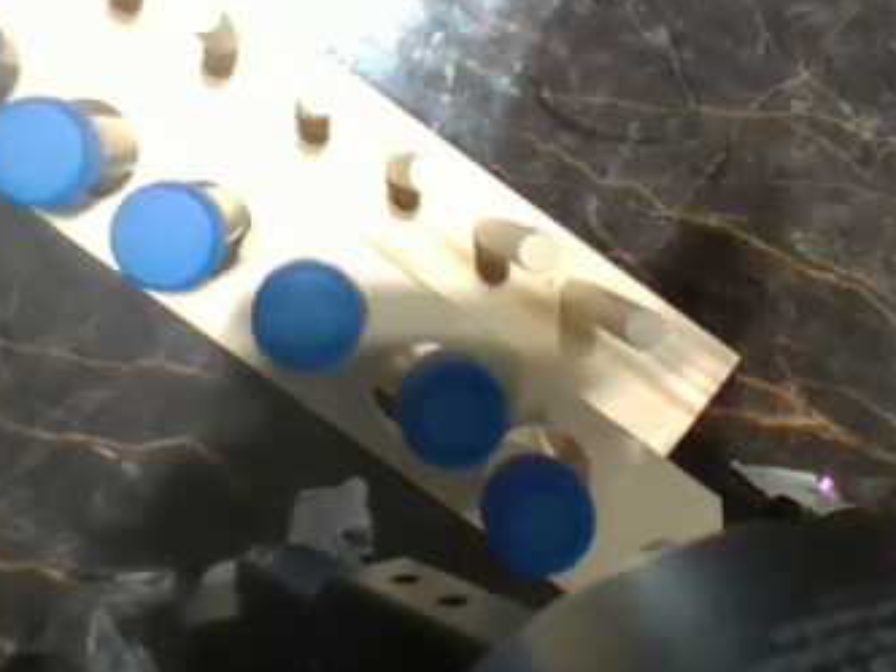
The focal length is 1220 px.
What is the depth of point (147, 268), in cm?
22.2
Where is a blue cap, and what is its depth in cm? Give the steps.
Position in the image: (306, 311)
Opposite edges: (252, 315), (365, 315)
Size in the image = 365 - 252 = 113 px
Real size ≈ 2.1 cm
Depth = focal length × real size / size in the image = 1220 × 2.1 / 113 = 22.7 cm
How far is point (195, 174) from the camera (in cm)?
24.5
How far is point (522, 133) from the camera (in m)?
0.33
